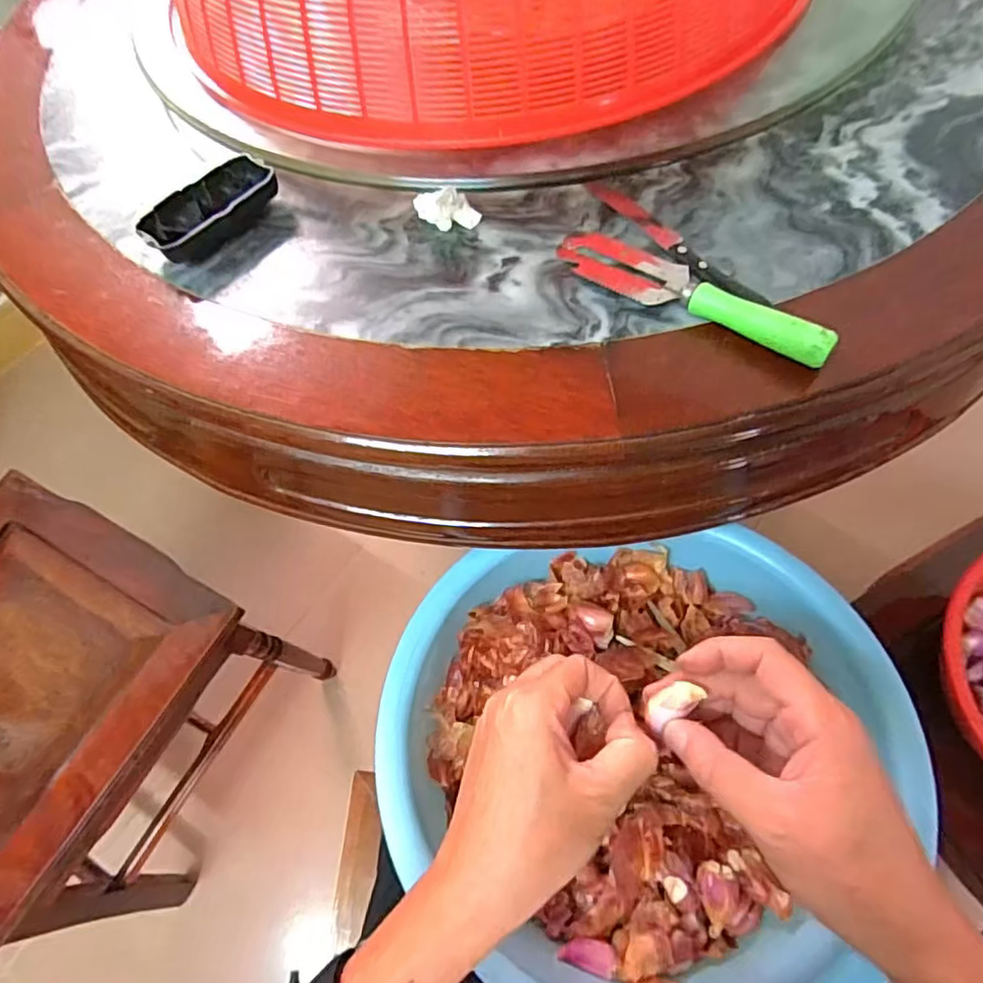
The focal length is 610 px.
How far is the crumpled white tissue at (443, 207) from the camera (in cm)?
46.5
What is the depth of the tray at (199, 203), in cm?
47.8
